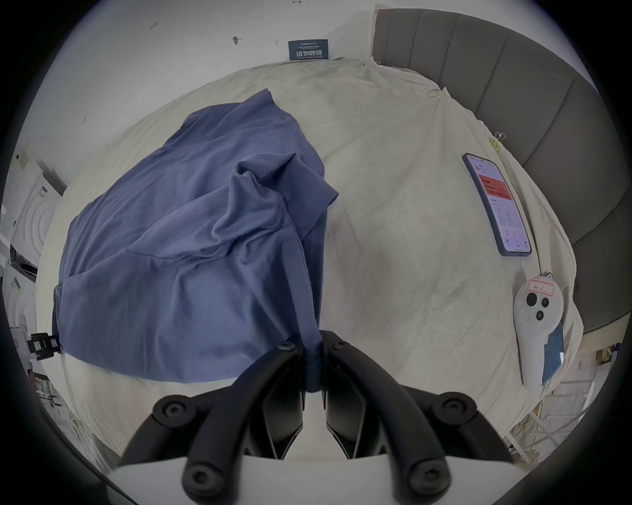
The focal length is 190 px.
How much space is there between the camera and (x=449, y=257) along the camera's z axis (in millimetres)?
149

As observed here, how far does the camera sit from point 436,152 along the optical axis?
0.643 feet

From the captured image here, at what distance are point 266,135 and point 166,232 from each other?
0.170 metres

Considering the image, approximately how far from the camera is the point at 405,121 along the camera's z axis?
0.223 meters

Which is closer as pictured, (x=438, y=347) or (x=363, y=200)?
(x=438, y=347)

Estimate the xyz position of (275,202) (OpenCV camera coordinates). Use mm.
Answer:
(-32, -40, 142)

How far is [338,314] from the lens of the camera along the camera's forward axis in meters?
0.137

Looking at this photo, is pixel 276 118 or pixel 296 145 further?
pixel 276 118

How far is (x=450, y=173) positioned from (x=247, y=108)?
1.030ft

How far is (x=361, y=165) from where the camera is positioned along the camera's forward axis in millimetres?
187

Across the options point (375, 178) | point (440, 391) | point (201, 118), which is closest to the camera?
point (440, 391)

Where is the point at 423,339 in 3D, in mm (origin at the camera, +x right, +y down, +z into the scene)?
(86, 70, 125)

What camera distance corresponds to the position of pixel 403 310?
135 millimetres

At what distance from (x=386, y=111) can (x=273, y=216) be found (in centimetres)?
27.3

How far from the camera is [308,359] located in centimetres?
8.6

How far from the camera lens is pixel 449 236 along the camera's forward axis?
0.156 m

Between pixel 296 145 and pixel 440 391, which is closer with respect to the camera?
pixel 440 391

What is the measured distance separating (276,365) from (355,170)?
18.8 centimetres

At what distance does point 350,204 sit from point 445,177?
0.447 feet

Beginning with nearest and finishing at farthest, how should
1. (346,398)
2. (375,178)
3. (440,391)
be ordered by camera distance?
(346,398)
(440,391)
(375,178)

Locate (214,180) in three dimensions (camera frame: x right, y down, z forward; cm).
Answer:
(-11.9, -8.5, 18.7)

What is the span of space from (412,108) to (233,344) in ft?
1.411

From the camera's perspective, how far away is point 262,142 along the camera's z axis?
8.06 inches
